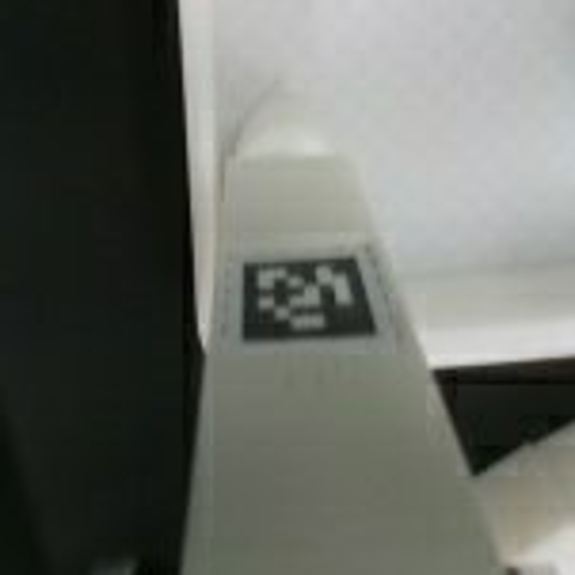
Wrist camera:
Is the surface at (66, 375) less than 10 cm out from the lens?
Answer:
nope
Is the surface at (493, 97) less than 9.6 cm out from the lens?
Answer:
nope
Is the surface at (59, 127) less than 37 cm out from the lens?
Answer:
yep
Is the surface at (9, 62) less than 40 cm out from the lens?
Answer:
yep
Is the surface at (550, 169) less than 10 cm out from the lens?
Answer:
nope
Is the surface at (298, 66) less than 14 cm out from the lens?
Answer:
nope
